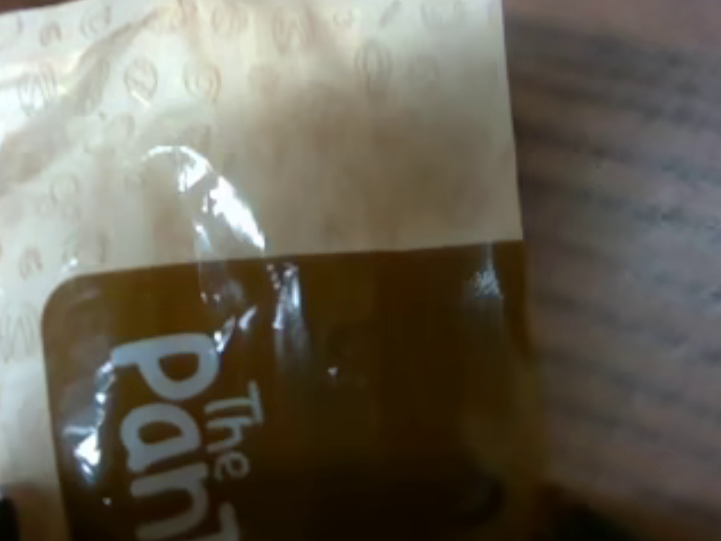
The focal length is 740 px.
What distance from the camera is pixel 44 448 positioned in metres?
0.095

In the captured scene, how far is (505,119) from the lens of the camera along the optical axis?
0.106 m

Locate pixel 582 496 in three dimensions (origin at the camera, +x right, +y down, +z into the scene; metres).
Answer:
(0.031, 0.031, 0.106)

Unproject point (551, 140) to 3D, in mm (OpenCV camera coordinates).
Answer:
(26, -18, 106)

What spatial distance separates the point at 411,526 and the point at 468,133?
5.4 cm

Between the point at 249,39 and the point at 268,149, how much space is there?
0.016m

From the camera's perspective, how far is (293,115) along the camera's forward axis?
99 millimetres

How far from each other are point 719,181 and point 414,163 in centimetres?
4.0

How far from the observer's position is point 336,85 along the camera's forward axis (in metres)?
0.101

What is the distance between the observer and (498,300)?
105 mm

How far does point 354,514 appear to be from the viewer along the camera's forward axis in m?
0.100

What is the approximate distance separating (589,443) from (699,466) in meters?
0.014

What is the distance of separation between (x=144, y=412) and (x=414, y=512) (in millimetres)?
39

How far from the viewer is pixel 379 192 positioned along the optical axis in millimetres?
101

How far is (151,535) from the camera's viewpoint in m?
0.094

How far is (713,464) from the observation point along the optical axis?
0.103m

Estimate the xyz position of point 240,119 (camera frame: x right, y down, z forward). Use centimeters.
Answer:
(-1.6, -2.0, 9.9)

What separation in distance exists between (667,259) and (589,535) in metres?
0.039
